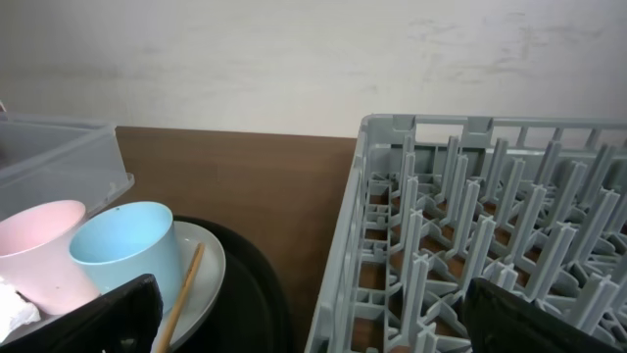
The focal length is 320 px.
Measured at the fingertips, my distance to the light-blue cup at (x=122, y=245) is 250 mm.
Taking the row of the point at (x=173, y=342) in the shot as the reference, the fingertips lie above it.
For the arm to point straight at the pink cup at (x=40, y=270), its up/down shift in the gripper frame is 100 mm down.
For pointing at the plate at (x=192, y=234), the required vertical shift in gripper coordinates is down.
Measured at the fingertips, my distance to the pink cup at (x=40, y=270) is 266 mm.
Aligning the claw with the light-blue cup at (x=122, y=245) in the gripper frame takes 167 mm left and 101 mm down.
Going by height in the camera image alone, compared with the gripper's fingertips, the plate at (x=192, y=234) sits higher.
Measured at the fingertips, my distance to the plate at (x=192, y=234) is 300 mm.
